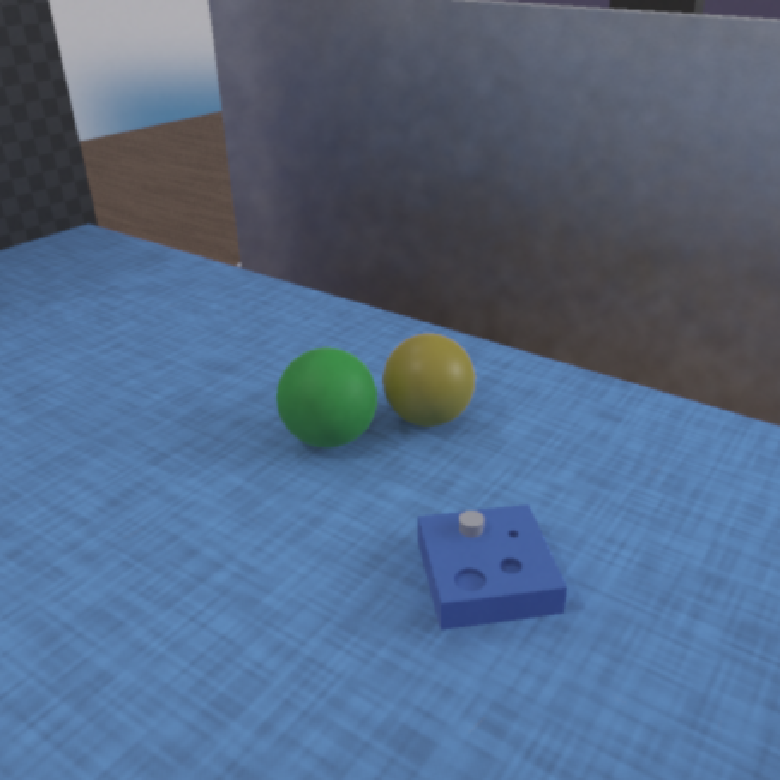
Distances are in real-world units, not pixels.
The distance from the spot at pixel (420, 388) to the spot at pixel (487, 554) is 14.4 centimeters.
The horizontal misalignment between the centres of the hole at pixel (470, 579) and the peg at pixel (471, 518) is 4.1 centimeters.
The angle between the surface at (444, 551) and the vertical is 90°.
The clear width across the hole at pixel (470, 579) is 1.7 centimeters.
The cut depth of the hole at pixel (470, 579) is 0.4 centimeters.
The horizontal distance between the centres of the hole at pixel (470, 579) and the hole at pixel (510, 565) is 2.5 centimeters.
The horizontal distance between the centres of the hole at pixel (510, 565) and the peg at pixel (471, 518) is 3.6 centimeters.
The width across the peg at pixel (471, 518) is 1.4 centimeters.
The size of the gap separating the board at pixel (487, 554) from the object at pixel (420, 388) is 9.9 centimeters.
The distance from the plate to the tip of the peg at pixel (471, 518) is 0.8 centimeters.
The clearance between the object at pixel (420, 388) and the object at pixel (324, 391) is 0.8 centimeters.
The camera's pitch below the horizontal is 30°.
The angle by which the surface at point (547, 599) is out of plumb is 1°.
